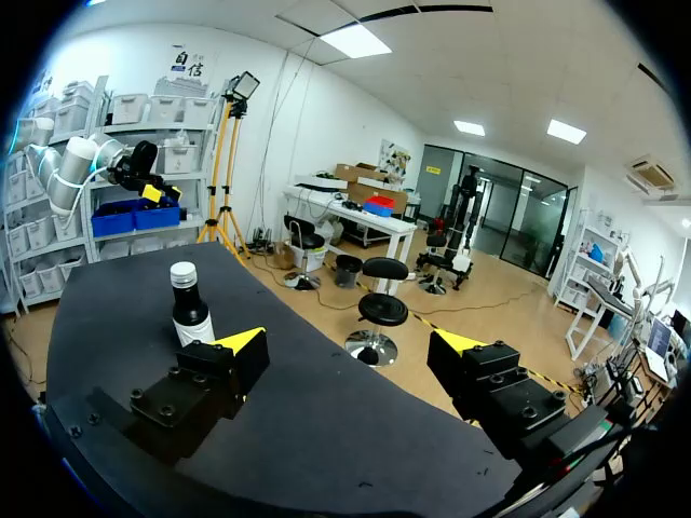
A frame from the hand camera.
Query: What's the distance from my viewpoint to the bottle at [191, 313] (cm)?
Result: Approximately 25.7 cm
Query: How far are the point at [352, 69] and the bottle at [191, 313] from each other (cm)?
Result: Approximately 310.5 cm
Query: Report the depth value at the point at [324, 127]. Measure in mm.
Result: Approximately 2575 mm
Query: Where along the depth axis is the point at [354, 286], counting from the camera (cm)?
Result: Approximately 222.6 cm
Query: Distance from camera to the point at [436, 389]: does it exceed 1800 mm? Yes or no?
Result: No
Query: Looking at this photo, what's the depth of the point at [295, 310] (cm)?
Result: Approximately 172.3 cm
